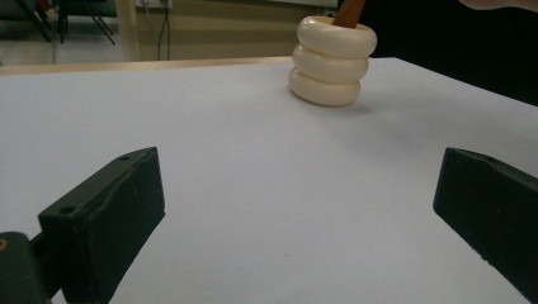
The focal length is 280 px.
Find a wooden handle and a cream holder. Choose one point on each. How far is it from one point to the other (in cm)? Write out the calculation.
Wooden handle: at (348, 22), depth ≈ 34.1 cm
Cream holder: at (335, 48), depth ≈ 32.9 cm
Difference in the image plane ≈ 4.2 cm
Depth difference = 34.1 - 32.9 = 1.2 cm
Distance = √(difference in the image plane² + depth difference²) = √(4.2² + 1.2²) = 4.4 cm
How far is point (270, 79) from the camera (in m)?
0.437
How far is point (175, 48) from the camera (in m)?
1.491
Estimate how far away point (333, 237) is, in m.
0.189
